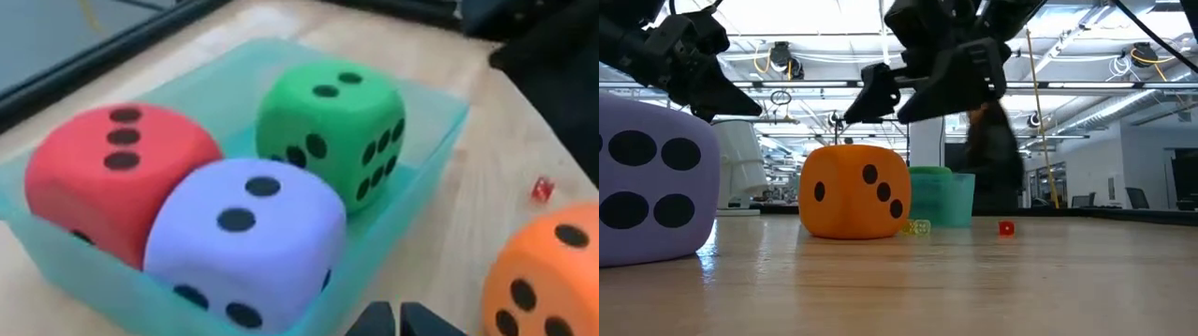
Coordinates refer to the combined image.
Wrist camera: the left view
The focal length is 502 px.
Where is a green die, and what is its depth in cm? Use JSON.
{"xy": [332, 119], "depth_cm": 30.1}
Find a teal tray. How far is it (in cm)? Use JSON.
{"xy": [35, 242], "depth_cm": 25.4}
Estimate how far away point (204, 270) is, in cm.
21.1
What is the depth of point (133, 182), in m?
0.24
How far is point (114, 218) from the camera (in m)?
0.23
